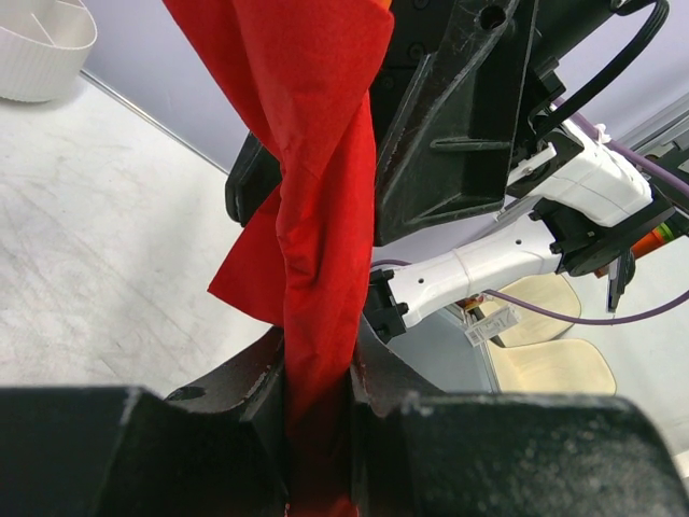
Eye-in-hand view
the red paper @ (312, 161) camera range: 8.2 cm.
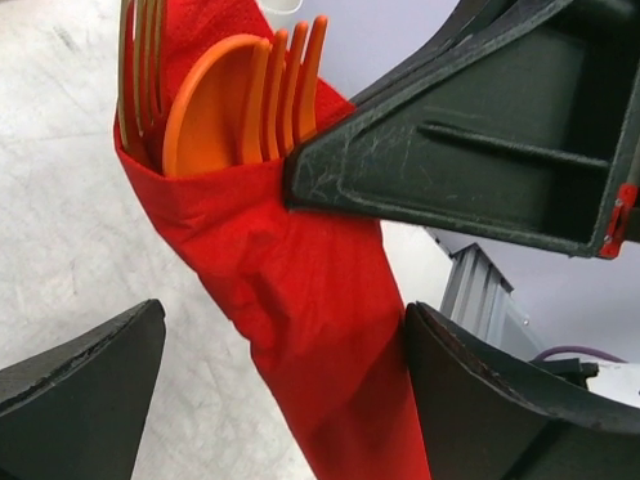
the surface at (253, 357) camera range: 12.6 cm.
